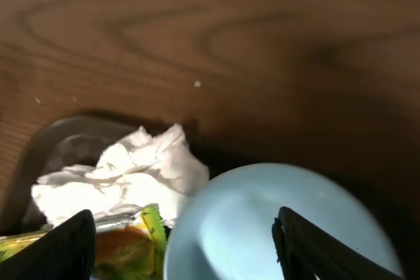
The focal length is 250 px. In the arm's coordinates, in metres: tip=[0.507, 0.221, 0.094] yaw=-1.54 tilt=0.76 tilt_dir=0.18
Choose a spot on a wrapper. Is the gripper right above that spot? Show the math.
Wrapper: at (120, 248)
Going straight down, the gripper lands at: (193, 228)
Error right in the image ~ -0.053 m
Error up in the image ~ -0.014 m
Image right, in the arm's axes = (cos(yaw), sin(yaw)) = (cos(-1.54), sin(-1.54)) = (0.031, -1.000)
Image up, in the arm's axes = (-sin(yaw), cos(yaw)) = (1.000, 0.031)
Move = error right * image right + error up * image up = -0.053 * (0.031, -1.000) + (-0.014) * (1.000, 0.031) = (-0.016, 0.053) m
Target = tip + move = (0.507, 0.221) + (-0.016, 0.053) = (0.491, 0.274) m
Distance to move = sqrt((-0.016)**2 + 0.053**2) = 0.055 m
Lined up (within 0.02 m)? 0.055 >= 0.02, so no
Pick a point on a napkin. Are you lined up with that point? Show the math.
Napkin: at (120, 175)
Going straight down, the gripper lands at: (193, 228)
Error right in the image ~ -0.051 m
Error up in the image ~ 0.034 m
Image right, in the arm's axes = (cos(yaw), sin(yaw)) = (cos(-1.54), sin(-1.54)) = (0.031, -1.000)
Image up, in the arm's axes = (-sin(yaw), cos(yaw)) = (1.000, 0.031)
Move = error right * image right + error up * image up = -0.051 * (0.031, -1.000) + 0.034 * (1.000, 0.031) = (0.032, 0.052) m
Target = tip + move = (0.507, 0.221) + (0.032, 0.052) = (0.539, 0.273) m
Distance to move = sqrt(0.032**2 + 0.052**2) = 0.061 m
Lined up (within 0.02 m)? 0.061 >= 0.02, so no
